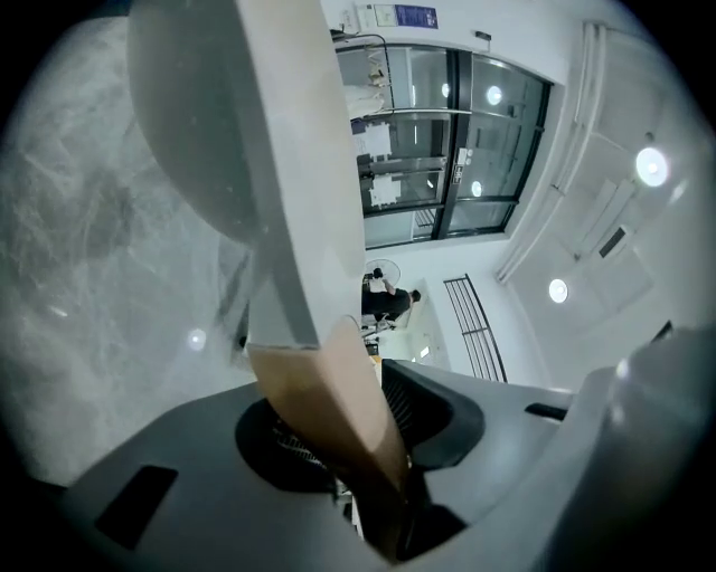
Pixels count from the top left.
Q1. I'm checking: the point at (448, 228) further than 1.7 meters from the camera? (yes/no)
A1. yes

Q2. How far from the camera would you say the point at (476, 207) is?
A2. 3.03 meters

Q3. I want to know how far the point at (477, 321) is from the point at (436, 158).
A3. 3.75 meters

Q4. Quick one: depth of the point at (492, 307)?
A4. 3.77 meters

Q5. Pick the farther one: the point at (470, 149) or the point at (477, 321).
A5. the point at (477, 321)

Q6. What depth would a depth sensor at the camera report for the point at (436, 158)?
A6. 2.17 meters

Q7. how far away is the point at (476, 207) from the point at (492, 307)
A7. 2.63 meters

